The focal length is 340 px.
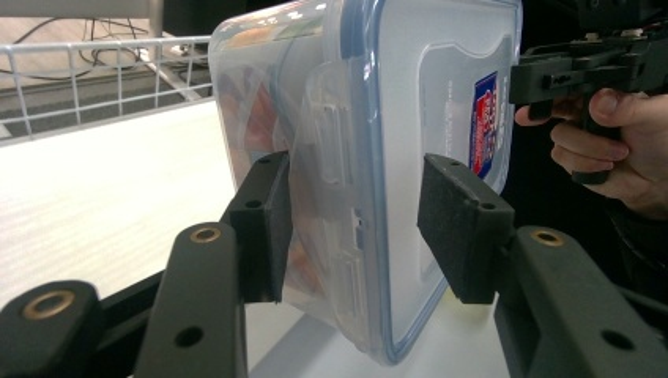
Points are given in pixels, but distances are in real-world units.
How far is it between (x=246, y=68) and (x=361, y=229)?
0.243ft

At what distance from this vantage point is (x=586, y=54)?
0.768ft

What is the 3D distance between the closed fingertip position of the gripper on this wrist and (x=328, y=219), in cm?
1.9

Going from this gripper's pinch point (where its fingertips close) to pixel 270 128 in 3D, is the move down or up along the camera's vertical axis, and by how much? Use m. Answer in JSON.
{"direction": "up", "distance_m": 0.025}

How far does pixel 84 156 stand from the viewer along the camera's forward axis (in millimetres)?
436

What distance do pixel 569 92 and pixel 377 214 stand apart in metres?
0.187

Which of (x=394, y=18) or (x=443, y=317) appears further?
(x=443, y=317)

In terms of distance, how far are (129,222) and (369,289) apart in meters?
0.363

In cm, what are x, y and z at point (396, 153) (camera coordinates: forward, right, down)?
(11.9, 2.2, -1.2)

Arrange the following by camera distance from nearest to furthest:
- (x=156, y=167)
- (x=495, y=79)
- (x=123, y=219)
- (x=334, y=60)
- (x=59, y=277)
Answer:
(x=334, y=60) → (x=495, y=79) → (x=59, y=277) → (x=123, y=219) → (x=156, y=167)

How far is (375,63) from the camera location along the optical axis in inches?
3.70

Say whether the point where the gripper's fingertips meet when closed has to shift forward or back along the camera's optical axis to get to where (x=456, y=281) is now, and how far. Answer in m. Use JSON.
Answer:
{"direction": "back", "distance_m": 0.023}

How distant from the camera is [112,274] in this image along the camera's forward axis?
34.0 centimetres

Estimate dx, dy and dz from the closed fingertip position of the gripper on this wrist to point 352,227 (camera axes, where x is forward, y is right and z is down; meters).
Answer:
(0.005, -0.004, 0.011)

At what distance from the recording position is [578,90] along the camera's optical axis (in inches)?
8.46

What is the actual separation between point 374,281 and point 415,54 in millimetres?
83

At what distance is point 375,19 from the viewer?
0.301 feet

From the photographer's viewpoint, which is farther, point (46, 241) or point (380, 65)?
point (46, 241)

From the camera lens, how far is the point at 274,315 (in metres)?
0.367

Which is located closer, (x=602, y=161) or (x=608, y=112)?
(x=608, y=112)

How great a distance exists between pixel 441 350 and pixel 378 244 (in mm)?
387

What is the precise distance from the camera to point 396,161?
0.393ft

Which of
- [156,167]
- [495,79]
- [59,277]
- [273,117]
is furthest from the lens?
[156,167]

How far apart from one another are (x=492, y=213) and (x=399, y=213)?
2.13 inches

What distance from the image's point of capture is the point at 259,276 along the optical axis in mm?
83

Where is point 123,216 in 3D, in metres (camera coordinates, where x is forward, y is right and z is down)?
(0.394, -0.244, 0.032)

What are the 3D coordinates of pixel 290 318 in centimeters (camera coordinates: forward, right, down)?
(37.0, -4.7, 14.0)
